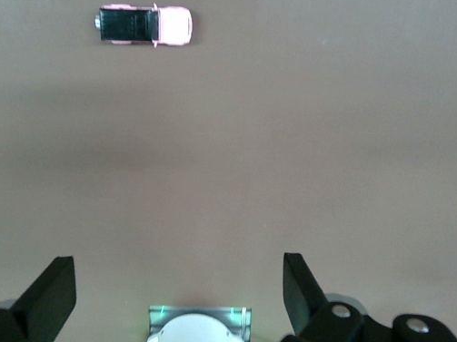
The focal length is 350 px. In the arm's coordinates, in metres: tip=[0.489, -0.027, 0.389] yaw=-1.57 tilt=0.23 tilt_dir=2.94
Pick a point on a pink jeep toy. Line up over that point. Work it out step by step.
Pink jeep toy: pixel (144, 25)
Going straight down, the gripper lands at: (208, 89)
Error right in the image ~ -0.086 m
Error up in the image ~ 0.097 m
Image right, in the arm's axes = (cos(yaw), sin(yaw)) = (cos(-1.57), sin(-1.57)) = (0.001, -1.000)
Image up, in the arm's axes = (-sin(yaw), cos(yaw)) = (1.000, 0.001)
Move = error right * image right + error up * image up = -0.086 * (0.001, -1.000) + 0.097 * (1.000, 0.001) = (0.097, 0.086) m
New position = tip + move = (0.489, -0.027) + (0.097, 0.086) = (0.586, 0.059) m
Distance to move = sqrt(0.097**2 + 0.086**2) = 0.130 m
Lined up already (within 0.02 m)? 0.130 >= 0.02, so no
